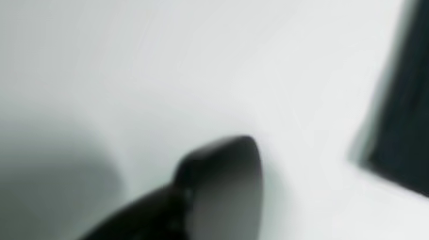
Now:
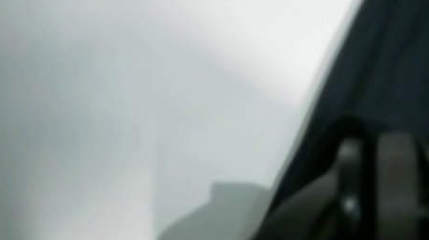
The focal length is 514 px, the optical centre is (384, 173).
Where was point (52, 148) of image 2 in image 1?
out of view
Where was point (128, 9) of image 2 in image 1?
out of view
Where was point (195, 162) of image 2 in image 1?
out of view
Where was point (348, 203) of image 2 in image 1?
on the gripper
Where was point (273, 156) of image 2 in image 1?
out of view
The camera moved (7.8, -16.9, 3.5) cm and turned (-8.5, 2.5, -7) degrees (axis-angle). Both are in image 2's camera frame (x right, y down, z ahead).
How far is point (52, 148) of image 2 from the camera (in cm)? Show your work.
Same point in image 1: out of view, so can't triangulate
Depth ≈ 17.6 cm
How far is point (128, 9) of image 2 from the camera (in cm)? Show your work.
Same point in image 1: out of view, so can't triangulate
Depth ≈ 18.8 cm
